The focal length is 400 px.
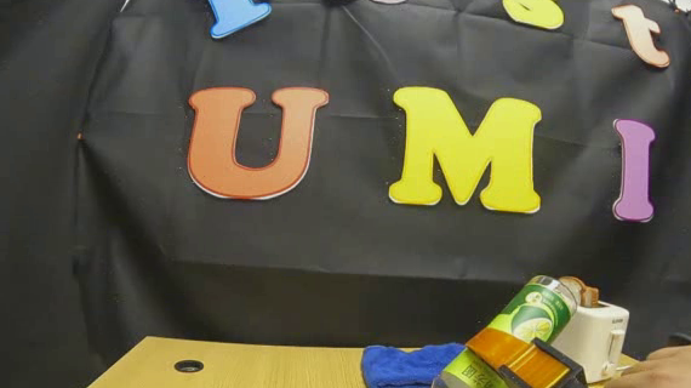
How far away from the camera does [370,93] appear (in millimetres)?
850

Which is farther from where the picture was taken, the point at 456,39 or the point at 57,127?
the point at 456,39

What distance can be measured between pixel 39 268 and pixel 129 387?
377 mm

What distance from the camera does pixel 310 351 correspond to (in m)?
0.713

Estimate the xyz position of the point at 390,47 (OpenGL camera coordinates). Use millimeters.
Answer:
(108, 406, -874)

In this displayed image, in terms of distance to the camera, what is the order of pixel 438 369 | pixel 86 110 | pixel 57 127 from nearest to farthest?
pixel 438 369
pixel 57 127
pixel 86 110

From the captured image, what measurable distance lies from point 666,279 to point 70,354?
141.8 centimetres

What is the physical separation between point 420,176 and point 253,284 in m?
0.425

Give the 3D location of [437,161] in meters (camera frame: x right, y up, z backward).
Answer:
(0.193, 0.083, -0.810)

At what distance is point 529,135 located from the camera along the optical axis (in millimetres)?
817

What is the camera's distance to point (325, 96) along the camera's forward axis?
852 millimetres

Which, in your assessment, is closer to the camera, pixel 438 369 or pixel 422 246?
pixel 438 369

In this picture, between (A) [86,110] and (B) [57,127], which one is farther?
(A) [86,110]

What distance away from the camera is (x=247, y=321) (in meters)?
0.736

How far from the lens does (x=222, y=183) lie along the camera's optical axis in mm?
786

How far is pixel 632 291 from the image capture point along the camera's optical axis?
72.2cm

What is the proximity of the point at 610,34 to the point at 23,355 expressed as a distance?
175.0 centimetres

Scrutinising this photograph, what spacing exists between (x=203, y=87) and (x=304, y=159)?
0.327 meters

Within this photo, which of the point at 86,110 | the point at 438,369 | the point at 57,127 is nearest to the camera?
the point at 438,369

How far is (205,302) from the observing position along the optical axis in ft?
2.426

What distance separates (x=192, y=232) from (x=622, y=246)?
0.990 metres

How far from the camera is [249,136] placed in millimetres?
820

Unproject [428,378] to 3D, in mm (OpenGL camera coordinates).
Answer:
(137, -329, -542)
